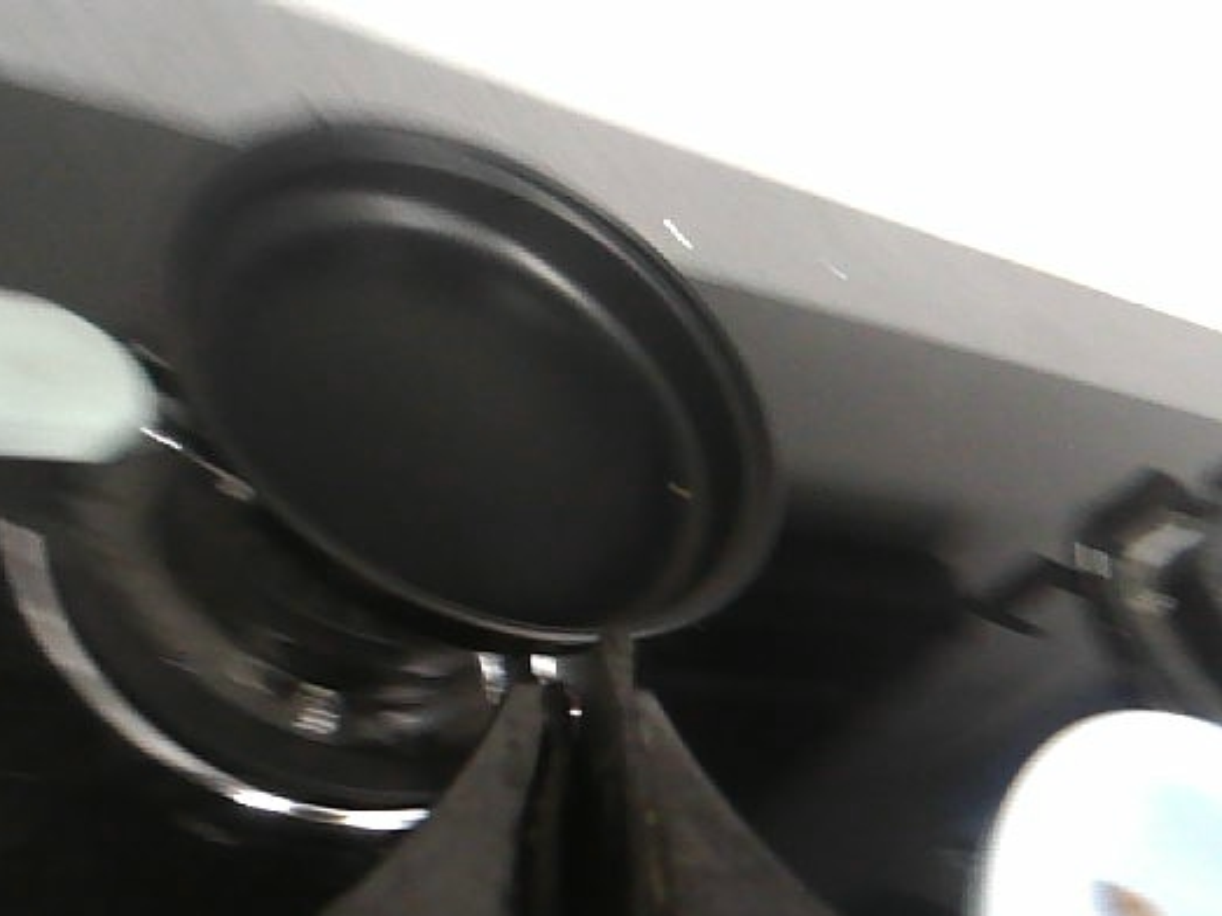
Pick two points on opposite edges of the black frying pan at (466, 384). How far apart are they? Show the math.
Physical size ~ 16.1 cm
Opposite edges: (196, 206), (748, 574)
Size in the image = sqrt((748 - 196)**2 + (574 - 206)**2) = 663 px
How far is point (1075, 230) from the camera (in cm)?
68.9
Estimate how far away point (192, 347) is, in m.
0.25
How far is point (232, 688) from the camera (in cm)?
28.3
